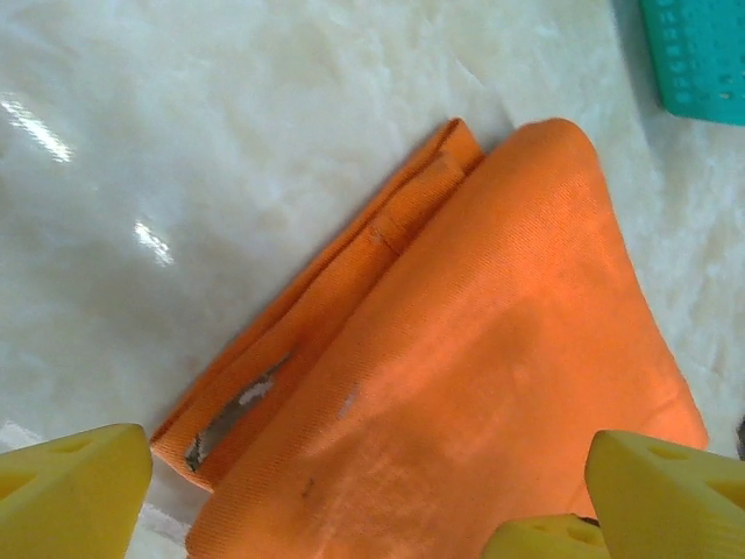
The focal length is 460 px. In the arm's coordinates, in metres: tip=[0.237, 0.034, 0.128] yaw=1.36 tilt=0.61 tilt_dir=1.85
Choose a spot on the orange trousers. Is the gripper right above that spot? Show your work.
Orange trousers: at (444, 363)
Going straight down, the gripper lands at: (220, 322)
Offset right in the picture ≈ 0.088 m
Offset up in the picture ≈ -0.021 m
Picture right, in the arm's axes = (cos(yaw), sin(yaw)) = (cos(1.36), sin(1.36)) = (0.209, 0.978)
Picture up, in the arm's axes = (-sin(yaw), cos(yaw)) = (-0.978, 0.209)
Move = offset right * picture right + offset up * picture up = 0.088 * (0.209, 0.978) + (-0.021) * (-0.978, 0.209) = (0.039, 0.082) m
Target = tip + move = (0.237, 0.034) + (0.039, 0.082) = (0.276, 0.116) m
Length of the move = sqrt(0.039^2 + 0.082^2) = 0.091 m
Lined up (within 0.02 m)? 0.091 >= 0.02, so no
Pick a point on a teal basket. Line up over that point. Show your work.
Teal basket: at (696, 35)
Going straight down, the gripper lands at: (220, 322)
Offset right in the picture ≈ 0.273 m
Offset up in the picture ≈ 0.148 m
Picture right, in the arm's axes = (cos(yaw), sin(yaw)) = (cos(1.36), sin(1.36)) = (0.209, 0.978)
Picture up, in the arm's axes = (-sin(yaw), cos(yaw)) = (-0.978, 0.209)
Move = offset right * picture right + offset up * picture up = 0.273 * (0.209, 0.978) + 0.148 * (-0.978, 0.209) = (-0.088, 0.298) m
Target = tip + move = (0.237, 0.034) + (-0.088, 0.298) = (0.149, 0.332) m
Length of the move = sqrt((-0.088)^2 + 0.298^2) = 0.311 m
Already lined up (within 0.02 m)? 0.311 >= 0.02, so no
